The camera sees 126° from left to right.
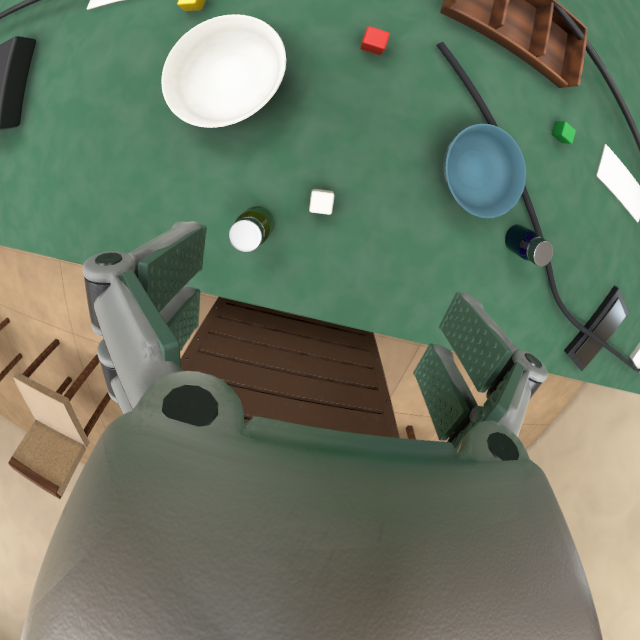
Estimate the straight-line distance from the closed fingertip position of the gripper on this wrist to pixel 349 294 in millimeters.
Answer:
310

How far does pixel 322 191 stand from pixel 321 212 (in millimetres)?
27

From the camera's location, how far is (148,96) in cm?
27.0

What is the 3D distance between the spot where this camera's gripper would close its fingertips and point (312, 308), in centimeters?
31.9

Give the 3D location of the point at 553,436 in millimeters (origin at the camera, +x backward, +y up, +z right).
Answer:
(-1797, -999, 2003)

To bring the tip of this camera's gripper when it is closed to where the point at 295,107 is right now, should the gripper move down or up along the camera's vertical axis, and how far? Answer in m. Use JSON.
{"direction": "up", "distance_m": 0.260}

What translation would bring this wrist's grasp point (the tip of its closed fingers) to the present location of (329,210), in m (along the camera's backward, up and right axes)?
(-0.214, 0.130, 0.010)

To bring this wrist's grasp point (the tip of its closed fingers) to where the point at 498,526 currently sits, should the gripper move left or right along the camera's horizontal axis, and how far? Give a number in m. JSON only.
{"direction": "right", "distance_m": 0.024}

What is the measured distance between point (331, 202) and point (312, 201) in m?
0.023

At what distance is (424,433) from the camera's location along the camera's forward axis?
1796 millimetres

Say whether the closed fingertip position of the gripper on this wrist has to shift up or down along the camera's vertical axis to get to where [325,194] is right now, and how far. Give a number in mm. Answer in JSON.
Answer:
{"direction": "up", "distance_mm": 147}

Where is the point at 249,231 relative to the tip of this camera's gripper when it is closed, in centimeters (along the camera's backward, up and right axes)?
(-18.0, 9.3, -8.0)

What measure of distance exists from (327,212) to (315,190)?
0.032 m

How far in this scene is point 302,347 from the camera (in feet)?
2.487

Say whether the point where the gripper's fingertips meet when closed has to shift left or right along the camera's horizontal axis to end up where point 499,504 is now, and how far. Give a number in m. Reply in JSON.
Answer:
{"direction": "right", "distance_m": 0.025}

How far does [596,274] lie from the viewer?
400mm

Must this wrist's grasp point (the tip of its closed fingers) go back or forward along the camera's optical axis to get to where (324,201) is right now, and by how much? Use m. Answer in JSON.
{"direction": "forward", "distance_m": 0.208}

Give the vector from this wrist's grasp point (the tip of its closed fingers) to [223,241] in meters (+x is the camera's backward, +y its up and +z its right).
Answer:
(-0.261, 0.106, -0.139)

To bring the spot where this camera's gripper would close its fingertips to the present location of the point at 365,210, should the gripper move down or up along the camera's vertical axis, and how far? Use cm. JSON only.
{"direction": "up", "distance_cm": 14.1}

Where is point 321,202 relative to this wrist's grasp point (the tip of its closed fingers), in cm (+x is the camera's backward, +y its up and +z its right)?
(-20.8, 13.8, 0.0)
